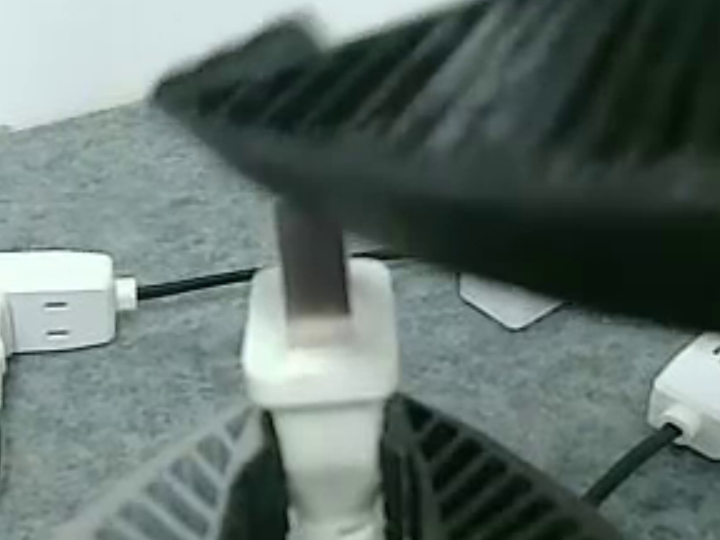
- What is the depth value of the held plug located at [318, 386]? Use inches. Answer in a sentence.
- I'd say 4.6 in.
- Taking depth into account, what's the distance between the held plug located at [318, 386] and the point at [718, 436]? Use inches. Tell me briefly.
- Estimated: 9.8 in.
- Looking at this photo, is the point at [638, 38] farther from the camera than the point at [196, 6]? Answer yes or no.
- No
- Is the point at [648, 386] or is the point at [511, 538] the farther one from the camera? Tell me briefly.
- The point at [648, 386], by depth.
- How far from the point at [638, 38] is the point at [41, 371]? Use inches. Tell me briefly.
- About 13.2 in.
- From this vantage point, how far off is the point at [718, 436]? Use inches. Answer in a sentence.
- That's 13.3 in.
